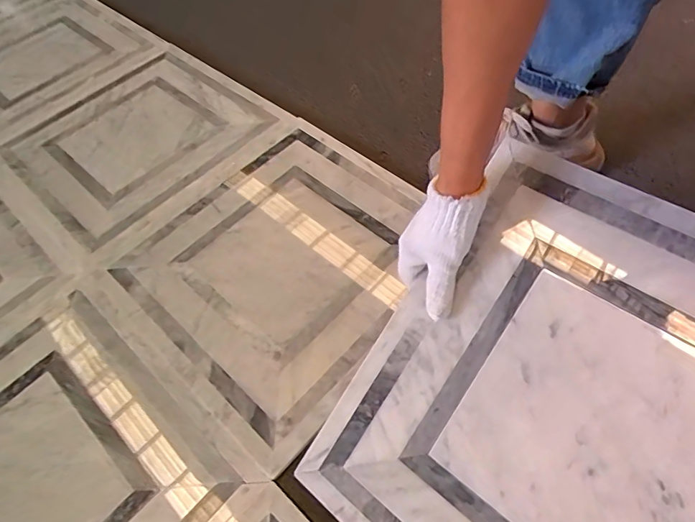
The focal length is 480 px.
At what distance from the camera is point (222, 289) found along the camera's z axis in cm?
64.5

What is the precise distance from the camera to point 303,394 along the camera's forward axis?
0.548m

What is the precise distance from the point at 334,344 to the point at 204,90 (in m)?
0.555

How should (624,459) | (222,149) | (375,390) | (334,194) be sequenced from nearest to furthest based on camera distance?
(624,459), (375,390), (334,194), (222,149)

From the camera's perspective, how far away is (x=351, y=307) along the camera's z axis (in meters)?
0.598

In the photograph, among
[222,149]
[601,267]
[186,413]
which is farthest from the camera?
[222,149]

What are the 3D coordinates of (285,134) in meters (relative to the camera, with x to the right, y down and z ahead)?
(-0.099, -0.205, 0.786)

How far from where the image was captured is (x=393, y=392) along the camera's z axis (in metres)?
0.457

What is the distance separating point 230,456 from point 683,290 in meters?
0.465

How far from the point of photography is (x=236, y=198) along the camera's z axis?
2.373 feet

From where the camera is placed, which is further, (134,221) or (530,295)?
(134,221)

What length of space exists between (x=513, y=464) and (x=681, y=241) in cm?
23.4

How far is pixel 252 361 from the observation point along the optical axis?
0.582m

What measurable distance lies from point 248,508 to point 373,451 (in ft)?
0.482

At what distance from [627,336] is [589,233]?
0.311 feet

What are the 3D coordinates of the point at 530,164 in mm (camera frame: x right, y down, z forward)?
(179, -94, 452)

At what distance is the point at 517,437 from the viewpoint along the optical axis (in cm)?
39.5

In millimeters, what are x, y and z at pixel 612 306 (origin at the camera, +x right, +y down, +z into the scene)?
(225, 39, 387)

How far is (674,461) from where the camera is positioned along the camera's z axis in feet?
1.122

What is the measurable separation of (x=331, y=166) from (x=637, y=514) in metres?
0.561

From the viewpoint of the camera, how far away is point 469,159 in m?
0.378

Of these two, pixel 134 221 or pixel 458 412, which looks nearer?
pixel 458 412

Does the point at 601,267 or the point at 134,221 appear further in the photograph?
the point at 134,221
